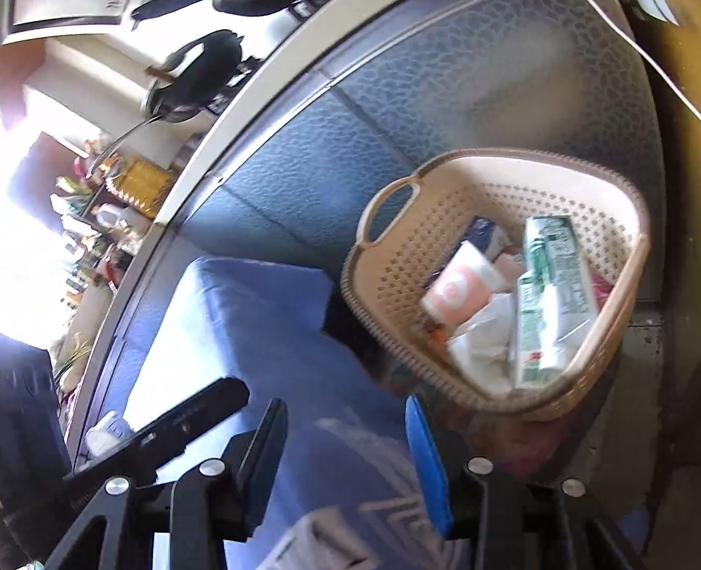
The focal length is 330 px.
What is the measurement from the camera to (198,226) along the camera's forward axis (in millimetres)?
855

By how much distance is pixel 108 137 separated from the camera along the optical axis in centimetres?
95.2

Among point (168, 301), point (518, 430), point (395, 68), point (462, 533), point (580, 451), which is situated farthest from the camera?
point (168, 301)

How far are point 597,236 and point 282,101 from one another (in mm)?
434

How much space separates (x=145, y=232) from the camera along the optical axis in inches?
40.40

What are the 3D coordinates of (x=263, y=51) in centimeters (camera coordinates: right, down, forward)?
(-26.0, -73.8, 80.2)

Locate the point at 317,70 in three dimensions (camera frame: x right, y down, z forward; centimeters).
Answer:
(-4.1, -28.4, 36.2)

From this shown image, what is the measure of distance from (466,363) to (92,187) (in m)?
1.46

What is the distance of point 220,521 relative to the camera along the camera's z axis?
56 millimetres

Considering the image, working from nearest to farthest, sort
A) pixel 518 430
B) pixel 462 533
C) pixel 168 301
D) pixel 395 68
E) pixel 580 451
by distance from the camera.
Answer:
pixel 462 533 < pixel 518 430 < pixel 395 68 < pixel 580 451 < pixel 168 301

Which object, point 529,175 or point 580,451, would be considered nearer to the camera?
point 529,175

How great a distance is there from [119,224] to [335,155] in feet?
3.29

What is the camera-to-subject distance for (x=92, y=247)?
1.00 meters

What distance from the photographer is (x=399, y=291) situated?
0.40 m

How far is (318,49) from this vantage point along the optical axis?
32.3cm

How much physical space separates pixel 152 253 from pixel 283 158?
0.60 meters

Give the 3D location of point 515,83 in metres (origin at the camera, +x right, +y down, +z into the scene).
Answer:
(0.187, -0.238, 0.287)

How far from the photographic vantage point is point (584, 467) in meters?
0.36

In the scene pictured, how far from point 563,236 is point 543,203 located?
89 mm

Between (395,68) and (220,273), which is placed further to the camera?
(220,273)

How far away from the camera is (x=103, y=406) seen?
69.5cm

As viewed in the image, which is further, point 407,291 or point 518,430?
point 407,291

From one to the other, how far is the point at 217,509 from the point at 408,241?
0.38 m
